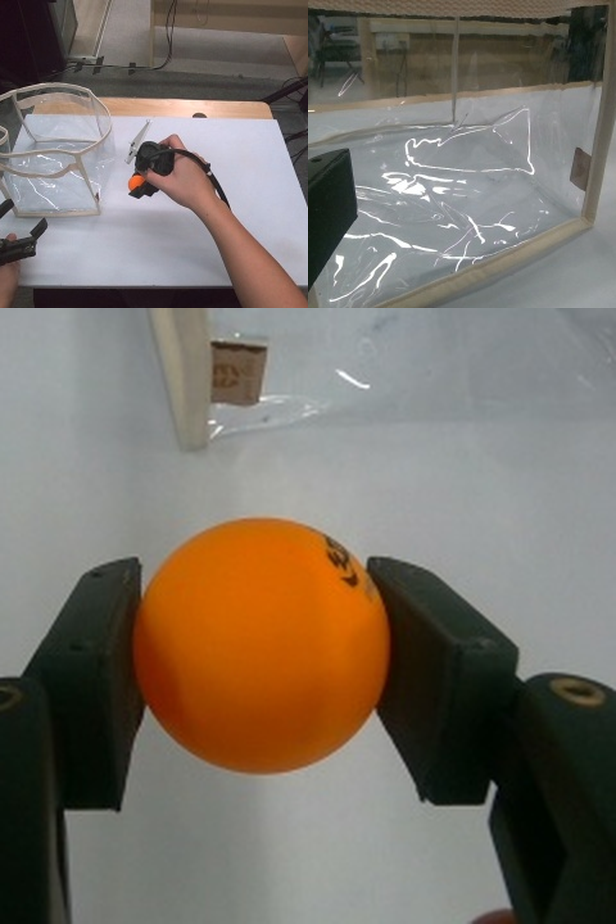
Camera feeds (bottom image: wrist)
Query: Tell me how far into the scene the orange ball at (260, 645) sits, measured from the camera. (Unit: centimetres) Number only.
Result: 8.1
Query: Who's closer to the camera, the point at (254, 897) or the point at (376, 388)?
Result: point at (254, 897)
Query: What's the distance between the orange ball at (260, 645) and the point at (525, 424) (centimetres)? Number only.
Result: 19.8
